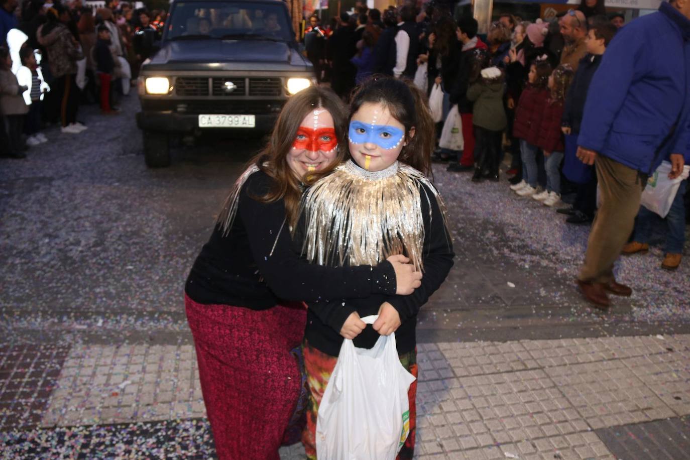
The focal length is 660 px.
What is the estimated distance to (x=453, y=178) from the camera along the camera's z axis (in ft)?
26.7

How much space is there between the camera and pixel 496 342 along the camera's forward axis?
13.6ft

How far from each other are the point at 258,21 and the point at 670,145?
572 centimetres

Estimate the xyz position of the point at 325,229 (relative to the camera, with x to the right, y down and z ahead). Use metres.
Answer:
(-0.07, 0.00, 2.25)

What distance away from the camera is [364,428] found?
2229 millimetres

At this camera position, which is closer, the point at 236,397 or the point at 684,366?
the point at 236,397

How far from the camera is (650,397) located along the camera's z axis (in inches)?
141

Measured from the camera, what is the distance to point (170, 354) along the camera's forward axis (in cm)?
388

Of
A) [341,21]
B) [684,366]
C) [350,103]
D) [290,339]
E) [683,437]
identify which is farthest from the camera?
[341,21]

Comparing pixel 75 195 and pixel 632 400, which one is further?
pixel 75 195

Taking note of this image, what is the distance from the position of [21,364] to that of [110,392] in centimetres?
65

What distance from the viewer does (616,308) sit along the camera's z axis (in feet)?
15.3

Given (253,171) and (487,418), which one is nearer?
(253,171)

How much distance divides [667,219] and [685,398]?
7.41 feet

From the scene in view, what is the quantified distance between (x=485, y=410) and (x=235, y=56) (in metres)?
5.58

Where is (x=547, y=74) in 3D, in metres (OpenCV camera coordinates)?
(2.13, -1.64, 6.90)

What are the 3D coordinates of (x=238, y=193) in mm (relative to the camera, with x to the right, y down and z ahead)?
(-384, -133, 2363)

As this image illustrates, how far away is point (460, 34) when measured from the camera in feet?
26.7

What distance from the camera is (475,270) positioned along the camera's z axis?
526cm

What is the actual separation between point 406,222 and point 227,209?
668mm

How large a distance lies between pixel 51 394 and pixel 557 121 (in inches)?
208

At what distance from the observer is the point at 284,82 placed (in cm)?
762

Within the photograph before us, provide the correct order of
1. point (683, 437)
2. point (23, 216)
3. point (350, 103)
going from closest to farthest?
point (350, 103) < point (683, 437) < point (23, 216)
